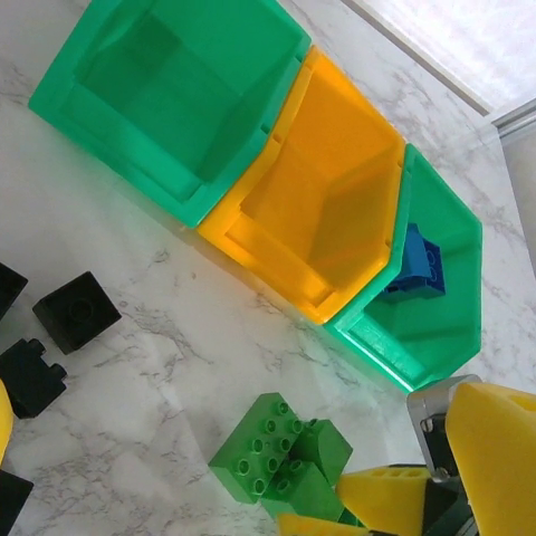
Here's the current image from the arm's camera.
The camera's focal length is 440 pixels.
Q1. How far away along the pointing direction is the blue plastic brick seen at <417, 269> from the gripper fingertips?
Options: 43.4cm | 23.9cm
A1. 23.9cm

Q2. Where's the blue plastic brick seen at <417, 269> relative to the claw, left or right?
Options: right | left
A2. right

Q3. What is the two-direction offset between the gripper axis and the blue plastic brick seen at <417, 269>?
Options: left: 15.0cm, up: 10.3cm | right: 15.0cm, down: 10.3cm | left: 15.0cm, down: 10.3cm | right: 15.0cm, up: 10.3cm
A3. right: 15.0cm, down: 10.3cm

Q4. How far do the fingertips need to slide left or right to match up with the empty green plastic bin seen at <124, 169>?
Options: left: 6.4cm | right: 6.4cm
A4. left: 6.4cm

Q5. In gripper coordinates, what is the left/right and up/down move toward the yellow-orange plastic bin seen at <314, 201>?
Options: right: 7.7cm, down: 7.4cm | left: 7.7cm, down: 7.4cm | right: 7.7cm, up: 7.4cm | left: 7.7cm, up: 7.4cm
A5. right: 7.7cm, down: 7.4cm

